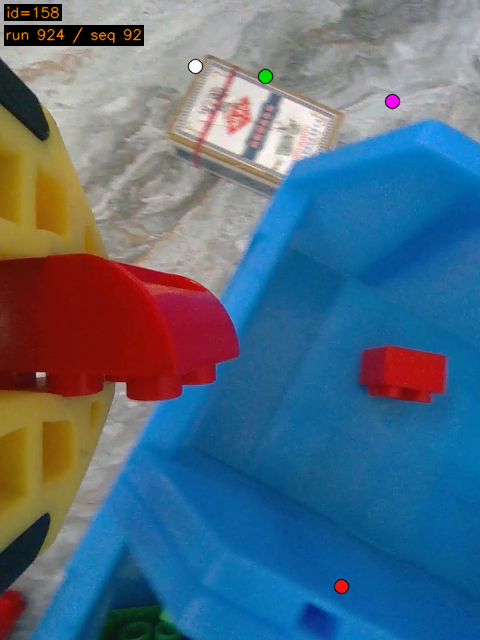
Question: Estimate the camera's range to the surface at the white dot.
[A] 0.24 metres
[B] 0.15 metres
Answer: [A] 0.24 metres

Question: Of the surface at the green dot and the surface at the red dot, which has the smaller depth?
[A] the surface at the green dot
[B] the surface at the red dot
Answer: [B] the surface at the red dot

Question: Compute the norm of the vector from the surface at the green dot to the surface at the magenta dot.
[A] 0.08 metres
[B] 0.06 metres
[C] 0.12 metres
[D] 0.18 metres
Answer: [A] 0.08 metres

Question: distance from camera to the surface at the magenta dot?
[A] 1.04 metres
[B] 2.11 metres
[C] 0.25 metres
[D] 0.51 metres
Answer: [C] 0.25 metres

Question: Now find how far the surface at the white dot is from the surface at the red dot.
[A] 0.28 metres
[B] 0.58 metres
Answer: [A] 0.28 metres

